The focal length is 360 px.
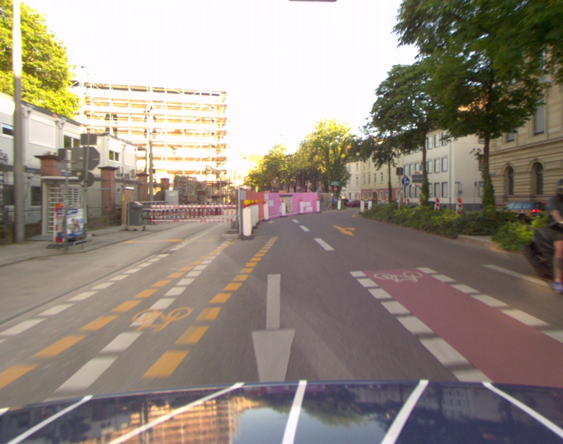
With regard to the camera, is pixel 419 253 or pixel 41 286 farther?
pixel 419 253

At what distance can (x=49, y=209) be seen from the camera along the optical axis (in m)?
14.7

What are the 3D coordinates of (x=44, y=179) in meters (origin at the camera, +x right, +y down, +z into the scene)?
(-8.98, -1.65, 14.25)

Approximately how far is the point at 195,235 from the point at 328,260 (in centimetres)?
911

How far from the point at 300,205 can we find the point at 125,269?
24651mm

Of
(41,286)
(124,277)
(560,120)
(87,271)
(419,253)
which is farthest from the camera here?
(560,120)

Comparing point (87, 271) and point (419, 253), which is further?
point (419, 253)

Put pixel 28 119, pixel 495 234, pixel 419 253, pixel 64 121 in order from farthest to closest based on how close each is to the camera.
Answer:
1. pixel 64 121
2. pixel 28 119
3. pixel 495 234
4. pixel 419 253

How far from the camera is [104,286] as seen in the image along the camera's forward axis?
7.57 meters

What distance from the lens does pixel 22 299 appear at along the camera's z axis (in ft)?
21.8

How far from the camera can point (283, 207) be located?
96.1 feet

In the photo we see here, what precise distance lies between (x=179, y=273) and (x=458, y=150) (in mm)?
44335

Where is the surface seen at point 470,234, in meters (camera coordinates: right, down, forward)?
(6.31, 0.42, 11.53)

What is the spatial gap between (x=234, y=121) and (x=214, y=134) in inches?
171

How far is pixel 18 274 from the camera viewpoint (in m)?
8.93

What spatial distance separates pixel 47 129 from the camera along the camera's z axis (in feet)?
56.6

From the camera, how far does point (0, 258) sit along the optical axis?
1087 cm

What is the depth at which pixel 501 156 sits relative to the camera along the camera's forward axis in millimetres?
30532

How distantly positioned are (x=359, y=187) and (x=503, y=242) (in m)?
68.5

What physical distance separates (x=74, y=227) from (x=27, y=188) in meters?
6.62

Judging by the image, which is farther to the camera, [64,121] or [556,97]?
[556,97]

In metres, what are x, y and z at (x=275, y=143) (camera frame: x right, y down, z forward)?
(-0.91, -15.04, 67.78)

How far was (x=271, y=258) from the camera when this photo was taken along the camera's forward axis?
10.0 metres
